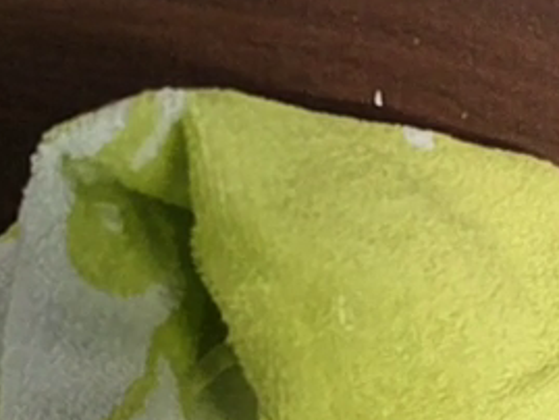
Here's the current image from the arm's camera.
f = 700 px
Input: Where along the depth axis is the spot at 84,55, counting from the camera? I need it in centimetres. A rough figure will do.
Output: 18 centimetres
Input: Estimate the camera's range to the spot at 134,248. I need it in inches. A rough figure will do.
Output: 6 inches
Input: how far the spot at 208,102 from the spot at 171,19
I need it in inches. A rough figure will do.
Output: 2 inches
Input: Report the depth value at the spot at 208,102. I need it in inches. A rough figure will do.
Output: 5 inches
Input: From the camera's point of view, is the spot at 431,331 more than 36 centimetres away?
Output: no
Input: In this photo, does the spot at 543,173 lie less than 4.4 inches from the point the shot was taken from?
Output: no
